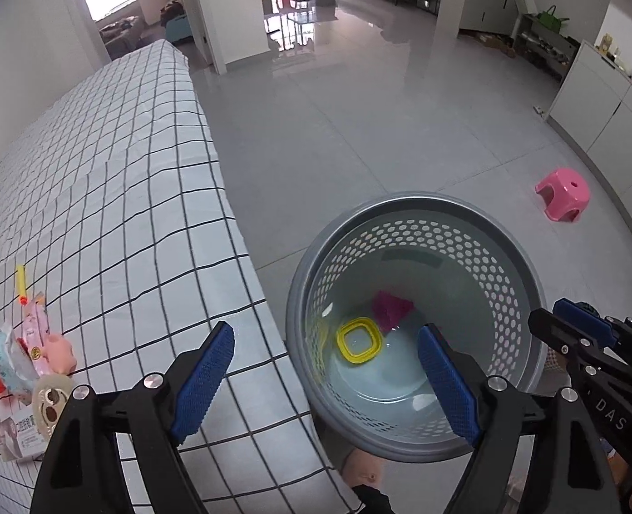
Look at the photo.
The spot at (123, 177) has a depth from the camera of 0.284m.
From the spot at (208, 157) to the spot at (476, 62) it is 2.810m.
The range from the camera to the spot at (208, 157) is 0.303m.
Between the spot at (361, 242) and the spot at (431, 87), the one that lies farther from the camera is the spot at (431, 87).
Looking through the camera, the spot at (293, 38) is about 2.042m away.
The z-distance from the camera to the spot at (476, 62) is 1.823m.
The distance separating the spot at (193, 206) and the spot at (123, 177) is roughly 0.135m.
